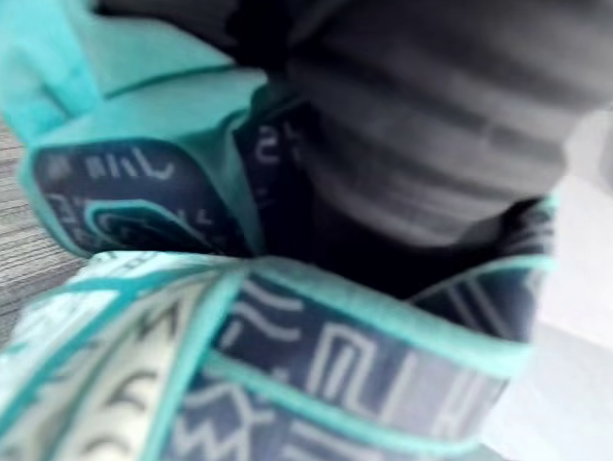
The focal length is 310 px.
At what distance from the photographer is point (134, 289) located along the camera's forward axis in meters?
0.066

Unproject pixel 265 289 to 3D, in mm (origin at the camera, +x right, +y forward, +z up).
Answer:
(-7, 56, -11)

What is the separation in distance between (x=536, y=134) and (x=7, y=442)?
0.305 ft

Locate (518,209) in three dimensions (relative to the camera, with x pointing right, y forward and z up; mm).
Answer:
(40, 57, 4)

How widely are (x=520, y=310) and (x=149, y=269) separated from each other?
7.4 centimetres

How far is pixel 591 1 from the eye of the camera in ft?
0.128

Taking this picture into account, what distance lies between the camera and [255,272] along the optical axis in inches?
2.30

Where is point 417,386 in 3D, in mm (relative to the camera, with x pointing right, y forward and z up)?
(17, 48, -25)

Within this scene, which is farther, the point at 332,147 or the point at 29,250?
the point at 29,250

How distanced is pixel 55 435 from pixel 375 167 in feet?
0.209

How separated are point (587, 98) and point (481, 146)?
0.018m

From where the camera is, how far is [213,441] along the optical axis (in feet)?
0.151

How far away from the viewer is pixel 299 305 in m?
0.053

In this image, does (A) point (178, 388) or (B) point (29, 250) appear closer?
(A) point (178, 388)

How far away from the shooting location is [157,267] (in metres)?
0.070

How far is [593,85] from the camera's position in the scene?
0.154 ft

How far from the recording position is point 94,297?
2.68 inches

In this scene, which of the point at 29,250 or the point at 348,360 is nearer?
the point at 348,360

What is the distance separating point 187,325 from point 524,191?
0.064 metres

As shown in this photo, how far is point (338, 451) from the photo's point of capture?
0.151ft

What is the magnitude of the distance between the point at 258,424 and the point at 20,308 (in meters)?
0.659
